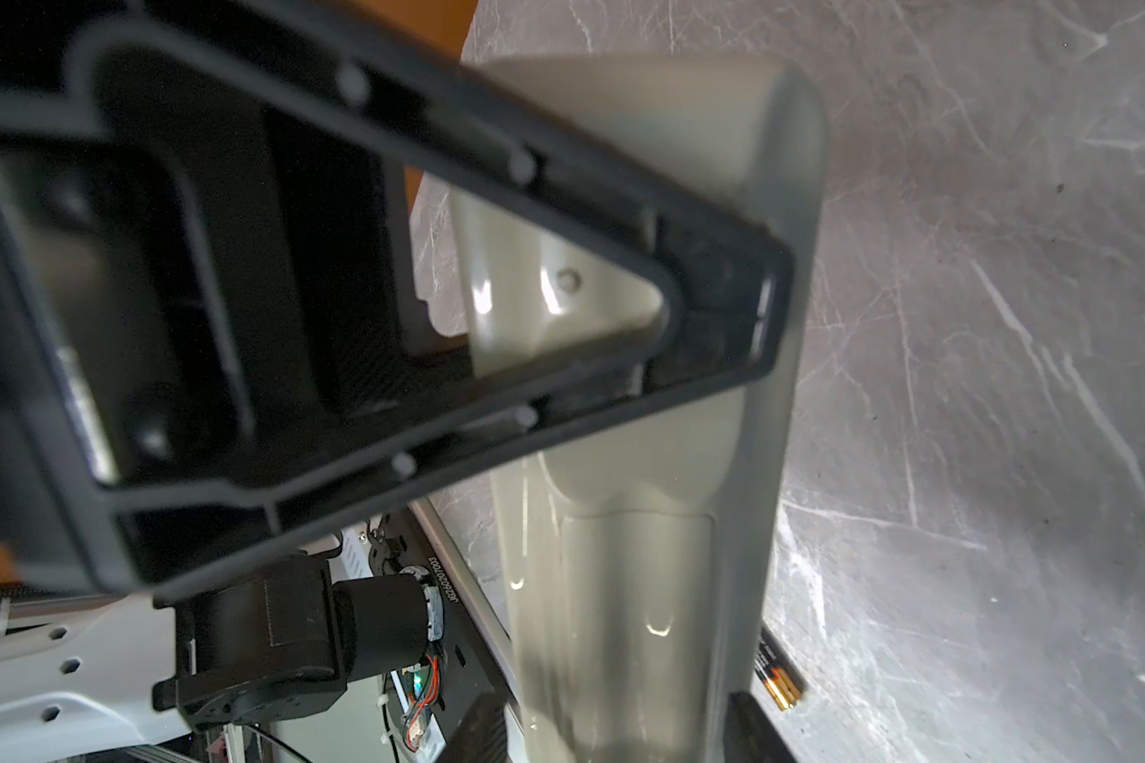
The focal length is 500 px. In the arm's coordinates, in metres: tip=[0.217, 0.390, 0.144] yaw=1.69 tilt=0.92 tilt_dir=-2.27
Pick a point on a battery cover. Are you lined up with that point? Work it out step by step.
Battery cover: pixel (636, 618)
Spot straight below the gripper: (616, 718)
Error right in the picture ≈ 0.011 m
Error up in the picture ≈ 0.019 m
Picture right, in the arm's axes = (cos(yaw), sin(yaw)) = (cos(1.69), sin(1.69)) = (-0.119, 0.993)
Picture up, in the arm's axes = (-sin(yaw), cos(yaw)) = (-0.993, -0.119)
Move = error right × picture right + error up × picture up = 0.011 × (-0.119, 0.993) + 0.019 × (-0.993, -0.119) = (-0.020, 0.009) m
New position = tip + move = (0.217, 0.390) + (-0.020, 0.009) = (0.197, 0.399) m
Length of the move = √((-0.020)² + 0.009²) = 0.022 m
Lined up (within 0.02 m)? 0.022 ≥ 0.02, so no
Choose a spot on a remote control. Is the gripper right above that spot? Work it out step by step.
Remote control: pixel (644, 541)
Spot straight below the gripper: (616, 718)
Error right in the picture ≈ 0.017 m
Error up in the picture ≈ 0.031 m
Picture right, in the arm's axes = (cos(yaw), sin(yaw)) = (cos(1.69), sin(1.69)) = (-0.119, 0.993)
Picture up, in the arm's axes = (-sin(yaw), cos(yaw)) = (-0.993, -0.119)
Move = error right × picture right + error up × picture up = 0.017 × (-0.119, 0.993) + 0.031 × (-0.993, -0.119) = (-0.033, 0.013) m
New position = tip + move = (0.217, 0.390) + (-0.033, 0.013) = (0.184, 0.403) m
Length of the move = √((-0.033)² + 0.013²) = 0.035 m
Lined up (within 0.02 m)? 0.035 ≥ 0.02, so no
